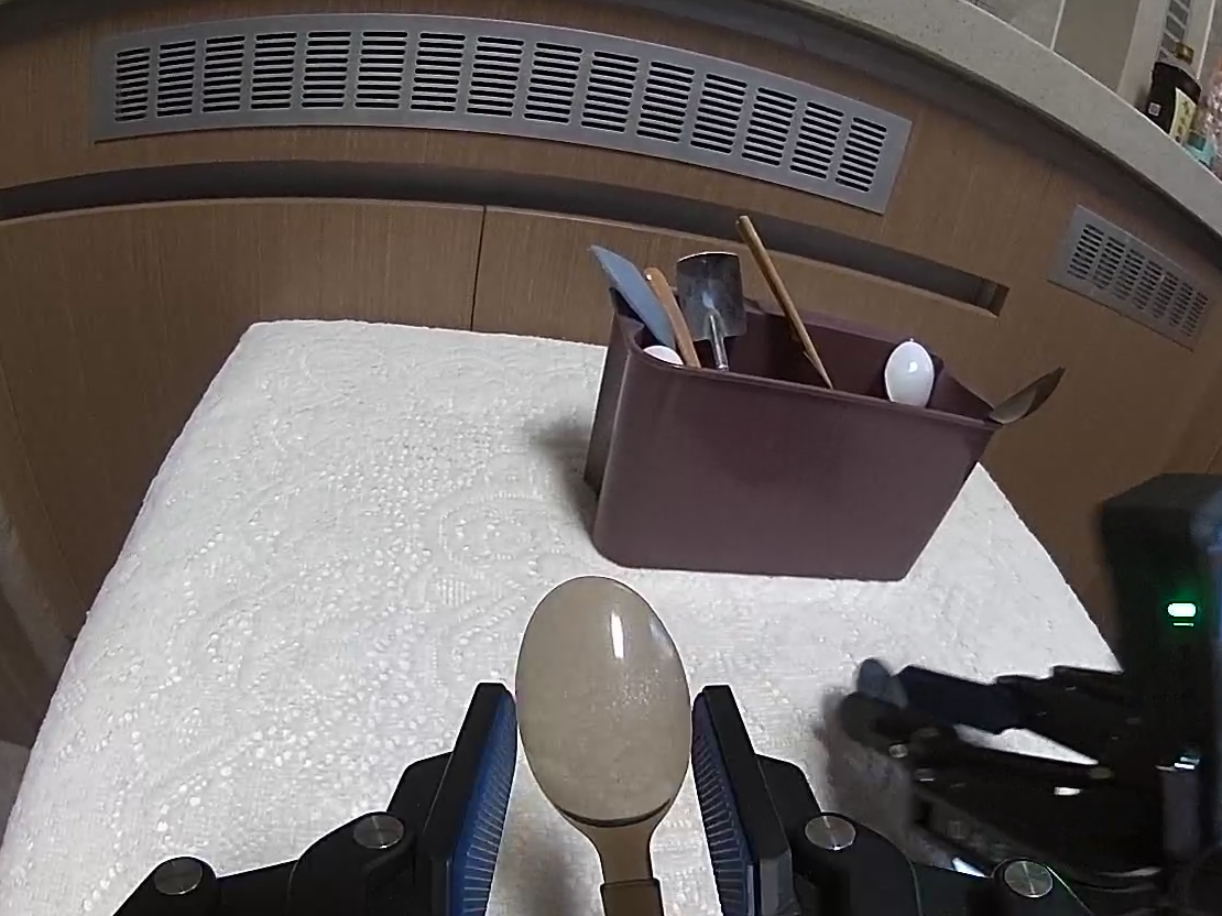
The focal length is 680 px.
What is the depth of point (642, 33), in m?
0.353
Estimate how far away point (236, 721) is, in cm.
21.0
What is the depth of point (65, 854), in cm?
15.0
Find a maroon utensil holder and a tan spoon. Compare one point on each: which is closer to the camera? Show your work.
Maroon utensil holder: at (746, 467), depth ≈ 28.0 cm
Tan spoon: at (606, 730), depth ≈ 11.7 cm
Depths: 11.7 < 28.0
Closer to the camera: tan spoon
